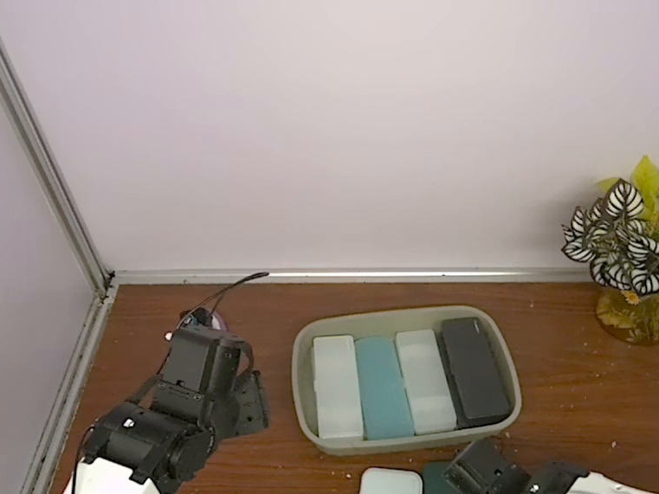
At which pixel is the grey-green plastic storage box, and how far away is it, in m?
(423, 375), 1.056 m
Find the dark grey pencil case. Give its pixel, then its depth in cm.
(479, 390), 101.0 cm
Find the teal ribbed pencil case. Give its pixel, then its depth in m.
(384, 400), 1.035 m
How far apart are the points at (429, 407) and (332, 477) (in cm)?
19.3
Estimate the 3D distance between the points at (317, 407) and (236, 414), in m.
0.308
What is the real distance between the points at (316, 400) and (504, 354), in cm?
32.0
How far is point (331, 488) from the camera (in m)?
0.954
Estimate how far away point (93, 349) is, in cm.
115.9
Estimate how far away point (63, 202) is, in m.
1.094
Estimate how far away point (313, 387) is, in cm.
100.9
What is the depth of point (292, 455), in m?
0.991
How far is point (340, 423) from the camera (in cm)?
96.5
